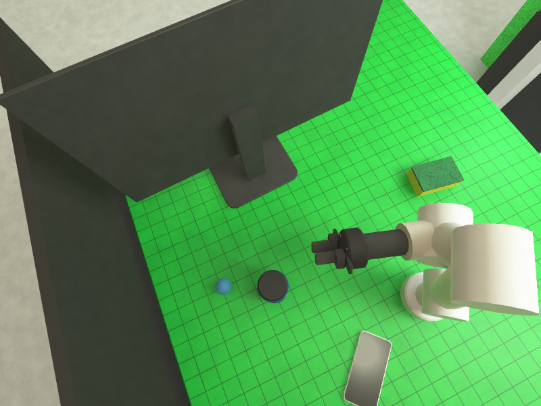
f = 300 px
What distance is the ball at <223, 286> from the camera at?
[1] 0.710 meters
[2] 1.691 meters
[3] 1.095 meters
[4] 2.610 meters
[1] 0.710 meters
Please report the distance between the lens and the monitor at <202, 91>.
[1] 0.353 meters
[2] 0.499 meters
[2] 0.499 meters
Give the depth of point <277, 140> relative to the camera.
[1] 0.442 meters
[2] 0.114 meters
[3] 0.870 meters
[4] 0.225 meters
[3] 0.870 meters
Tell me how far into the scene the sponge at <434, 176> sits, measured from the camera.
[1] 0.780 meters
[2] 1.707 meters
[1] 0.780 meters
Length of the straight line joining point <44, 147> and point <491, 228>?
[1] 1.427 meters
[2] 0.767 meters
[2] 0.767 meters
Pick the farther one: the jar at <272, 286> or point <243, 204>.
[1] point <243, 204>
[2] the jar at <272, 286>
[1] point <243, 204>
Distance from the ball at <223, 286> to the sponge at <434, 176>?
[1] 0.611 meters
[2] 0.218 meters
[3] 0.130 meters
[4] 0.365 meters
[1] 0.611 meters
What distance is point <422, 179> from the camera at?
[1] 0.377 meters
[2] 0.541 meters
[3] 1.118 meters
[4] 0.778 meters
[4] 0.778 meters
